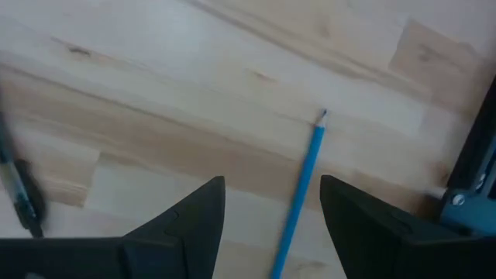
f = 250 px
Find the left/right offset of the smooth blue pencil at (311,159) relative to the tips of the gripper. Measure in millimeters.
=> 39 millimeters right.
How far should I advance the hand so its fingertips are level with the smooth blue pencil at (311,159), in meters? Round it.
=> Still 0.09 meters.
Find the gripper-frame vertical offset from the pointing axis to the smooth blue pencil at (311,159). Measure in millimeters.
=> It's 28 millimeters down in the gripper's frame.
